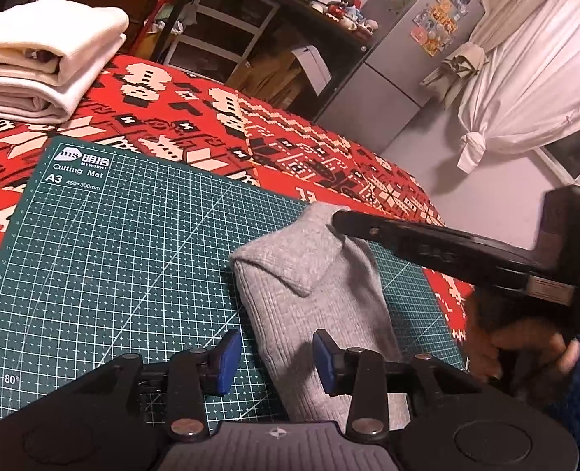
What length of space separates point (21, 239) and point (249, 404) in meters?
0.17

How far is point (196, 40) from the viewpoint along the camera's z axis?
1432mm

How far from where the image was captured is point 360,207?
42.0cm

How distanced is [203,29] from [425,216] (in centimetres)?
164.6

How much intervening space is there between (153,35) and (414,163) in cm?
158.9

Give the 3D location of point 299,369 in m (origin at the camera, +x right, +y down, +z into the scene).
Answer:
(0.006, 0.074, 0.159)

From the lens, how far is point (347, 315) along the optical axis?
19.7cm

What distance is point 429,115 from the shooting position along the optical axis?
1.61m

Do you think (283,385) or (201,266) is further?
(201,266)

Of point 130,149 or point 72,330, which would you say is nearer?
point 72,330

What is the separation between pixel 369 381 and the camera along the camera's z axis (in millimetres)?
80

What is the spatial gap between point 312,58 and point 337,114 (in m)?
0.36

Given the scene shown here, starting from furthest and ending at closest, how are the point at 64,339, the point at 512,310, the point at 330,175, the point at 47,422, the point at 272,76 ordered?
the point at 272,76 > the point at 330,175 > the point at 512,310 > the point at 64,339 > the point at 47,422

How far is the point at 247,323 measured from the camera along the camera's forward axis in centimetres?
19.5

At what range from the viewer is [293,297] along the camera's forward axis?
7.31 inches

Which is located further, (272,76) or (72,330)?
(272,76)

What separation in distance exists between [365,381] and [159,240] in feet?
0.55

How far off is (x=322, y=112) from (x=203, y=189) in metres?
1.53

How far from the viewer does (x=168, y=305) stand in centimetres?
17.1

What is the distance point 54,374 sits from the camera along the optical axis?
106mm

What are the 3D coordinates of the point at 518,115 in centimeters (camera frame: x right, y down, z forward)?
(107.1, -59.4, 106.4)

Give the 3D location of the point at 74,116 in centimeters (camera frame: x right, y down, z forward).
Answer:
(-20.3, -12.2, 22.6)

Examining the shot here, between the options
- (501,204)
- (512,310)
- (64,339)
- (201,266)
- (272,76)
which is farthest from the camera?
(272,76)
